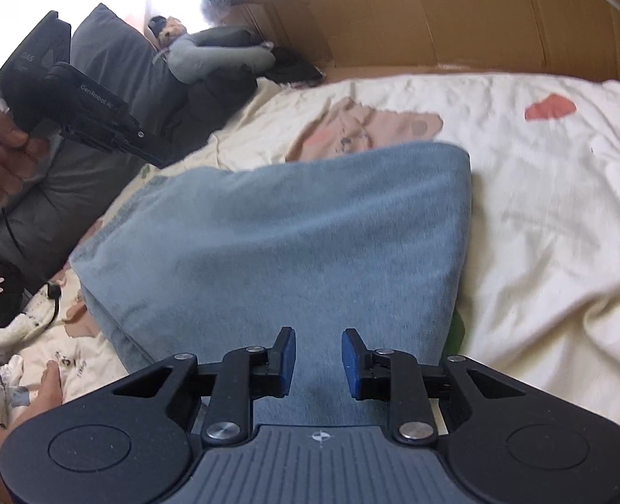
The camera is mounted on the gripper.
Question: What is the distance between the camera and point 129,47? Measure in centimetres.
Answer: About 63.0 cm from the camera.

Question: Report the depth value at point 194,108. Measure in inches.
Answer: 24.4 in.

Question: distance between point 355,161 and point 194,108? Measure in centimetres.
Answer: Looks like 48.8 cm.

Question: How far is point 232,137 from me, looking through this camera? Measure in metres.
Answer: It's 0.569 m away.

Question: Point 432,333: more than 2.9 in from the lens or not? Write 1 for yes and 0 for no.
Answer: 1

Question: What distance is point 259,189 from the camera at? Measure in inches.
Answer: About 13.1 in from the camera.

